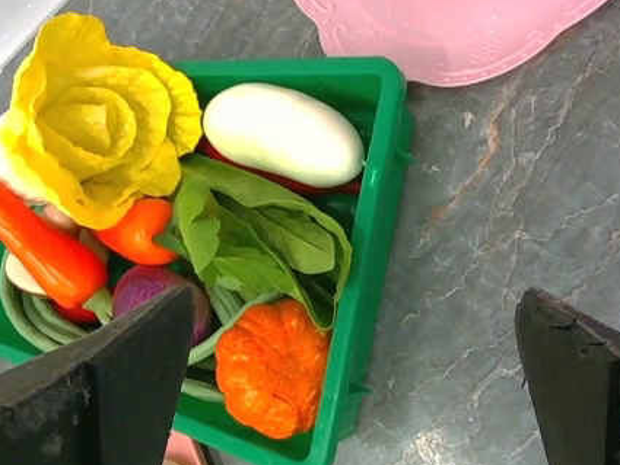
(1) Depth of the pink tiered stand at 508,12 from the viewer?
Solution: Maybe 13.7 in.
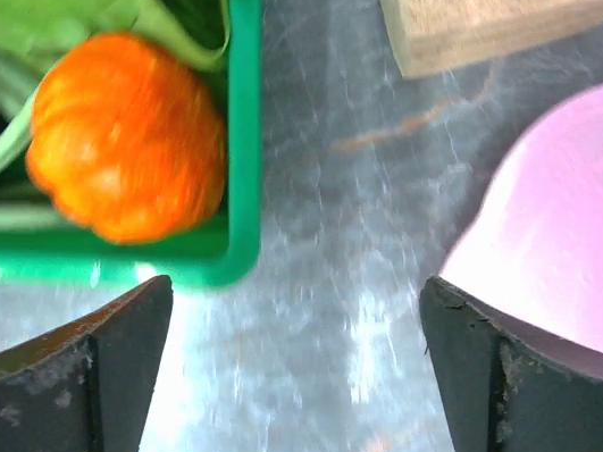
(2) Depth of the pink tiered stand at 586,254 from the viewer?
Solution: Maybe 8.8 in.
